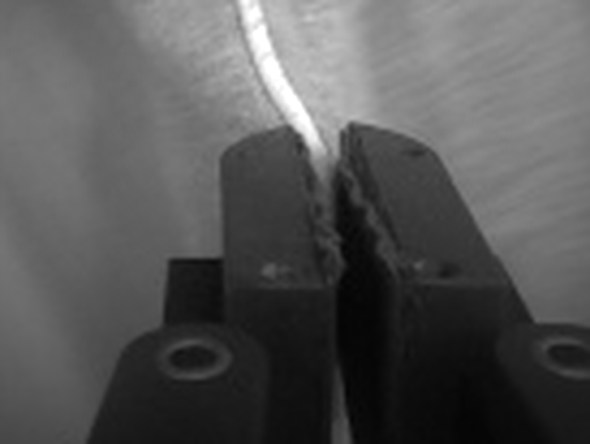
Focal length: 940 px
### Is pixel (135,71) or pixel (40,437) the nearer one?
Pixel (40,437).

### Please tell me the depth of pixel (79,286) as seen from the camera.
Approx. 19.7cm.

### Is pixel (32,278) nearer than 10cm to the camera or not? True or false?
False.

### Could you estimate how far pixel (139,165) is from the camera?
Approx. 21.0cm.

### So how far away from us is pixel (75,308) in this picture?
Approx. 19.5cm.

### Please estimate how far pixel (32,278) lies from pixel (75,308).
Approx. 1.2cm.

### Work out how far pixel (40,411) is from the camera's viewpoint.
Approx. 18.6cm.

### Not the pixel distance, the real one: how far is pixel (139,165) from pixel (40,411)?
Approx. 5.7cm.

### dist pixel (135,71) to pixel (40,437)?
Approx. 8.6cm.

